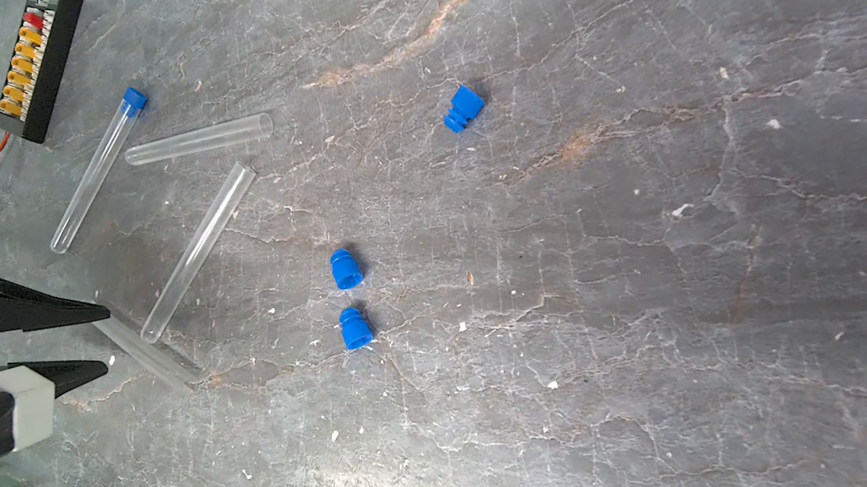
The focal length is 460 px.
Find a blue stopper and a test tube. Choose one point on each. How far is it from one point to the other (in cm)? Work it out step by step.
Blue stopper: pixel (356, 331), depth: about 26.4 cm
Test tube: pixel (134, 102), depth: about 38.7 cm
Offset across the image: about 26.0 cm
Depth offset = 38.7 - 26.4 = 12.3 cm
Straight-line distance = sqrt(offset across the image^2 + depth offset^2) = sqrt(26.0^2 + 12.3^2) = 28.8 cm
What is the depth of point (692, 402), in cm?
19.9
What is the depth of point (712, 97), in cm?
20.7
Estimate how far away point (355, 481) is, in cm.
26.9
